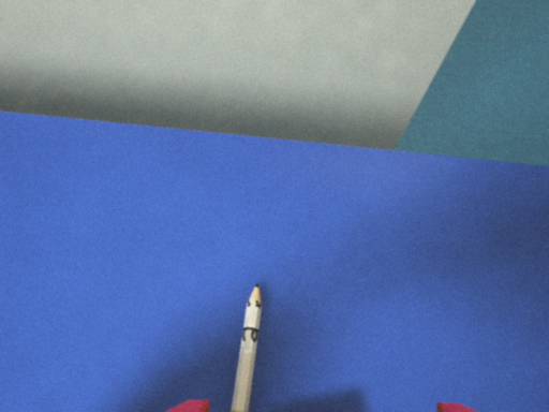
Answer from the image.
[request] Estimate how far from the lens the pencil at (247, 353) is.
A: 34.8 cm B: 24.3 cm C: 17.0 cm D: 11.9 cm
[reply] B
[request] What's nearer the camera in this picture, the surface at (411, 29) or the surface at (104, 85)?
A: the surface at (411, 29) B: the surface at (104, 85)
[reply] A
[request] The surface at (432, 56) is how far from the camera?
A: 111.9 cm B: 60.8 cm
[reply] B
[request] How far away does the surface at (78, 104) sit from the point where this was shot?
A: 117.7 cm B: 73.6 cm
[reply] B
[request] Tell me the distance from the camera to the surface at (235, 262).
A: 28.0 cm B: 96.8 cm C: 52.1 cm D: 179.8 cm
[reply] A
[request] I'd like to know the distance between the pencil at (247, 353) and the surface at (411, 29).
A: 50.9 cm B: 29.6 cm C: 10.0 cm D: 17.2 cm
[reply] A
